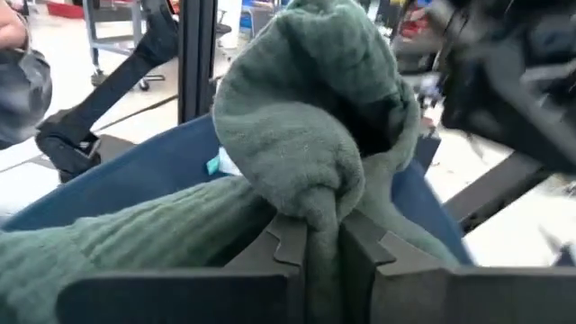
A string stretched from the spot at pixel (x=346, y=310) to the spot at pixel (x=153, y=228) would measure 69 mm.
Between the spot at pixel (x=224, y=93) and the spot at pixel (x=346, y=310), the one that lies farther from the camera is the spot at pixel (x=224, y=93).
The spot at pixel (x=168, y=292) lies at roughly 34 mm from the camera.
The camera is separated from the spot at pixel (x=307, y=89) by 116 mm.
